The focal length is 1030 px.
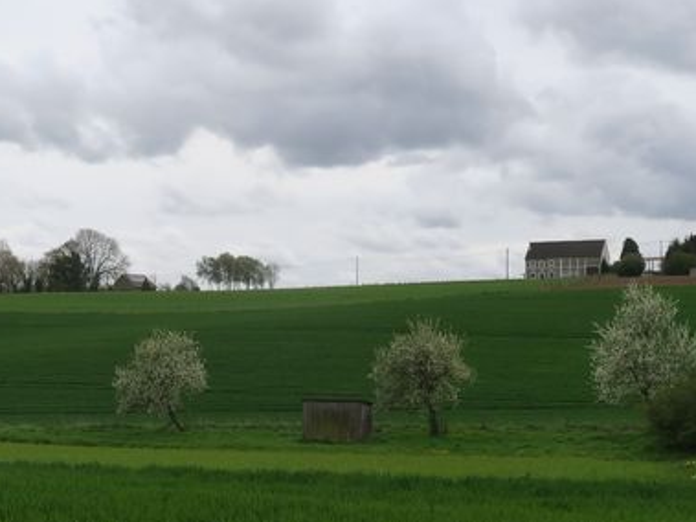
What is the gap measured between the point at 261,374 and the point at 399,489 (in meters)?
48.7

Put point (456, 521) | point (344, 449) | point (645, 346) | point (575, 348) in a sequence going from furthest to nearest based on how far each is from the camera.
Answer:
point (575, 348) → point (645, 346) → point (344, 449) → point (456, 521)

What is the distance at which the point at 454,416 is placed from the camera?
5098 cm

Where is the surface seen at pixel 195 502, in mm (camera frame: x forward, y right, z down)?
(14114, -2022, 3221)

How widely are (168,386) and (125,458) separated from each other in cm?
1494

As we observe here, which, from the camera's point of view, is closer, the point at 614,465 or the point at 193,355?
the point at 614,465

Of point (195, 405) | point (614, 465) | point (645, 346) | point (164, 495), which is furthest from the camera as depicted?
point (195, 405)

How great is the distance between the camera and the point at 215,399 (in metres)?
58.0

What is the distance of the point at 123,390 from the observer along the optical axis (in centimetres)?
4614

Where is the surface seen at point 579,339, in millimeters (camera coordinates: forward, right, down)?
(76960, 17384, 5881)

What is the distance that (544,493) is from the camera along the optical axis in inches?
672

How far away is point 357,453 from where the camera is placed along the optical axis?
34.5 meters

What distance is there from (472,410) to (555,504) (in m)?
38.1

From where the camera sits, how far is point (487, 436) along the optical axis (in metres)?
39.8

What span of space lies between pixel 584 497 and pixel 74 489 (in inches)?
311

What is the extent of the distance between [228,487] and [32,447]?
20302 millimetres

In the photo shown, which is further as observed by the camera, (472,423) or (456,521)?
(472,423)

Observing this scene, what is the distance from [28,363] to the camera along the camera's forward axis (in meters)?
71.3

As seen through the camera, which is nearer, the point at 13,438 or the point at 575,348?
the point at 13,438

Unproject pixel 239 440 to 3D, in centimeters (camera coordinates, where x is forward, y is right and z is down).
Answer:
(3865, -395, 657)

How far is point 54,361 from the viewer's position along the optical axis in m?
72.2

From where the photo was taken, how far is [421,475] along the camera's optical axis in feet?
72.6

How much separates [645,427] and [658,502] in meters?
27.2
